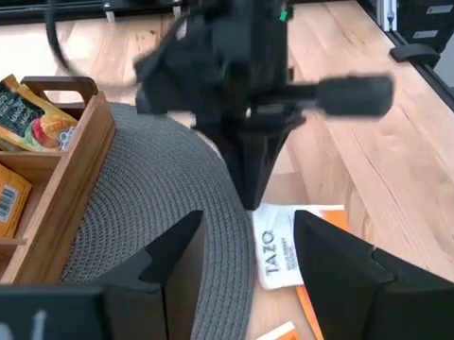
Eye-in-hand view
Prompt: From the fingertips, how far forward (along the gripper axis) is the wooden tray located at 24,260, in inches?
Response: 2.6 inches.

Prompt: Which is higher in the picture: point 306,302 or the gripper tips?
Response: The gripper tips.

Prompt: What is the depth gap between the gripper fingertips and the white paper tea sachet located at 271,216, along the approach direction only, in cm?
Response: 14.0 centimetres.

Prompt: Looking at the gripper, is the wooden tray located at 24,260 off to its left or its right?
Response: Left.

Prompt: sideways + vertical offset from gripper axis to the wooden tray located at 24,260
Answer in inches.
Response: Left 5.4 inches and down 2.5 inches.

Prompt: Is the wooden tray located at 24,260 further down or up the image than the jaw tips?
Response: Down.

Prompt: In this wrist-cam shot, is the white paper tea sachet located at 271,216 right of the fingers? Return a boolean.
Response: True

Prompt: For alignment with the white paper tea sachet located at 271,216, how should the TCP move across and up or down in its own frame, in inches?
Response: Right 1.2 inches and down 2.8 inches.

